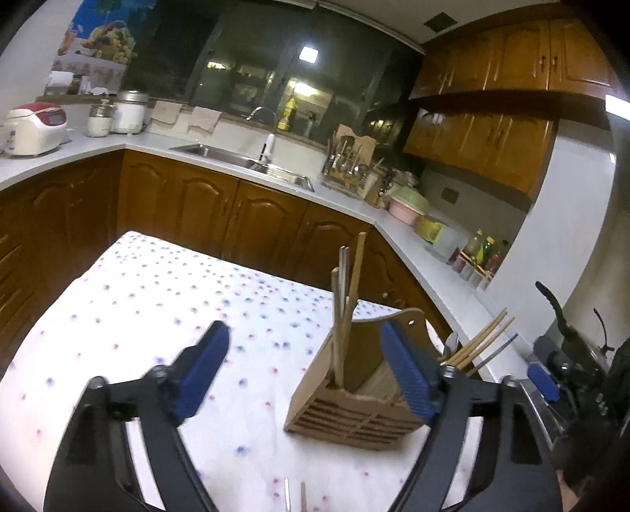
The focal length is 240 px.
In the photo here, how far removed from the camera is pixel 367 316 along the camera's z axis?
20.11 inches

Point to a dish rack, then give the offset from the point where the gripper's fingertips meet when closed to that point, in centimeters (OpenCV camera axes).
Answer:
(350, 164), offset (28.4, -61.0, 126.0)

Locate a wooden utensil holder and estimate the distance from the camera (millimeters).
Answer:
(347, 409), 196 millimeters

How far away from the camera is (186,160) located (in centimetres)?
100.0

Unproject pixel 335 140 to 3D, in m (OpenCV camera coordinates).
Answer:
(0.194, -0.724, 1.360)

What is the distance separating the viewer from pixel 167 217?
44.56 inches

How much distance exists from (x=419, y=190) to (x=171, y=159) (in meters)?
1.75

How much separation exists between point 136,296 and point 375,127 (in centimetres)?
185.6

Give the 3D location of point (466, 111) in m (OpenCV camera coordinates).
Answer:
(0.914, -0.825, 0.943)

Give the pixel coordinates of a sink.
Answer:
[243,161]

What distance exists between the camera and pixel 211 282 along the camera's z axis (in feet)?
1.37

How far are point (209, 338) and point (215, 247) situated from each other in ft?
4.03

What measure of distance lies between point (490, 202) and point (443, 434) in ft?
4.80

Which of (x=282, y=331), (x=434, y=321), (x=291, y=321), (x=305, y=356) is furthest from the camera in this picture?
(x=434, y=321)

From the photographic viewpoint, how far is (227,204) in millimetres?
1129

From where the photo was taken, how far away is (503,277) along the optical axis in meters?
0.68

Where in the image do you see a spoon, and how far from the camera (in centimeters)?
(451, 342), 23.2 centimeters

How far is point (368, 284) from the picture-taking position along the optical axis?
1097 millimetres

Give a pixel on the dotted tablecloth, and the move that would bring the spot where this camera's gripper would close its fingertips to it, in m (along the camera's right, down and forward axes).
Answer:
(158,316), offset (-0.211, 0.048, 0.172)

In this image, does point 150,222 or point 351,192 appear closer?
point 150,222

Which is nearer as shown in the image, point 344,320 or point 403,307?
point 344,320

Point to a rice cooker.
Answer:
(35, 125)

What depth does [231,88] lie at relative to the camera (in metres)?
1.41
